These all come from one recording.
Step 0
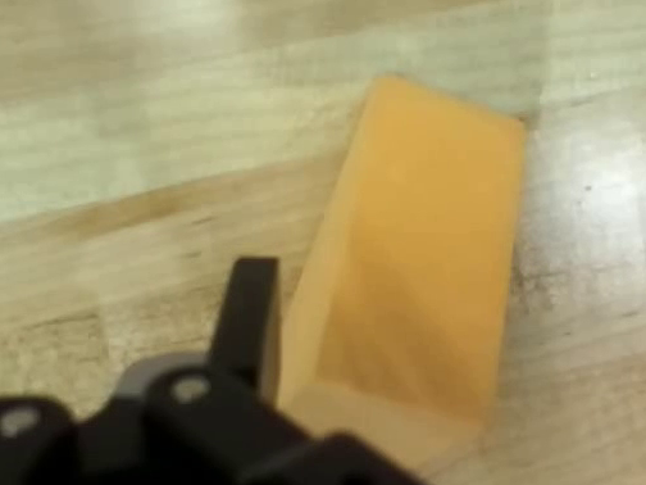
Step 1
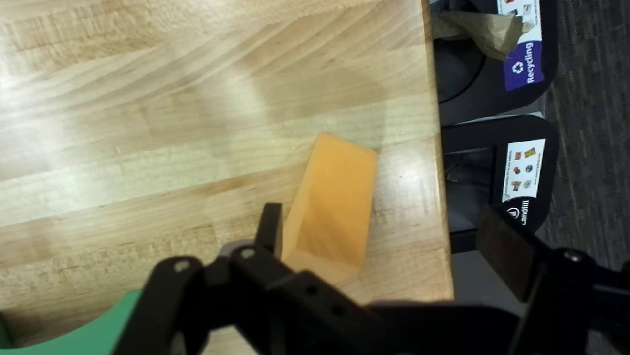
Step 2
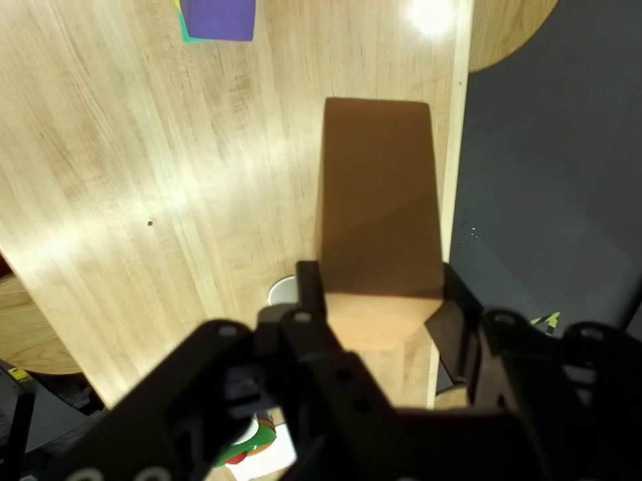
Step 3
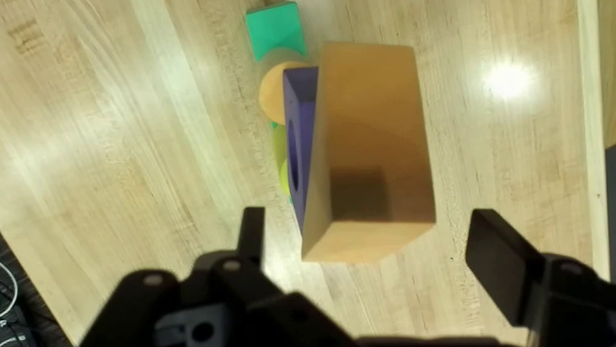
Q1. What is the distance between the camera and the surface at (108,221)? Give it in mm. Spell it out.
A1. Four hundred thirty-eight millimetres

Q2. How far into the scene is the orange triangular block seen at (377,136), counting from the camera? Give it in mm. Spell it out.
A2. One hundred sixty-one millimetres

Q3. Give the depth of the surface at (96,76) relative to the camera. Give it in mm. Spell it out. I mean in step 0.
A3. Two hundred fifteen millimetres

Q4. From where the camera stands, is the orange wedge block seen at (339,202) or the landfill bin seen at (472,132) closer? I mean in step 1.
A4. The orange wedge block

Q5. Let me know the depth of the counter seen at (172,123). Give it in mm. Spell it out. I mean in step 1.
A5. Two hundred ten millimetres

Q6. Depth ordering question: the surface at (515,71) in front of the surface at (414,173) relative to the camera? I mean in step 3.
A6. No

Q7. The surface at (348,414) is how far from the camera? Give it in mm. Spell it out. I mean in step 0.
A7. One hundred eighty-four millimetres

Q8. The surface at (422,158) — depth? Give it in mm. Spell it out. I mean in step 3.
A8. One hundred sixty millimetres

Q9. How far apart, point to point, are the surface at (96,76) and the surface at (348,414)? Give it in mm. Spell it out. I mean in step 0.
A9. Ninety-six millimetres

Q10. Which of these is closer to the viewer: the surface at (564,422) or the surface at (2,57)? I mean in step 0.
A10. The surface at (2,57)

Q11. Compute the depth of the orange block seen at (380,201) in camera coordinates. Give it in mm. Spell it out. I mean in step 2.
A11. One hundred sixty-six millimetres

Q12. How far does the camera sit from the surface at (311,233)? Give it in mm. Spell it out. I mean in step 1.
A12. One hundred eighty-one millimetres

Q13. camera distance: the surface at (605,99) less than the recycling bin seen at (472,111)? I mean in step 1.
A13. No

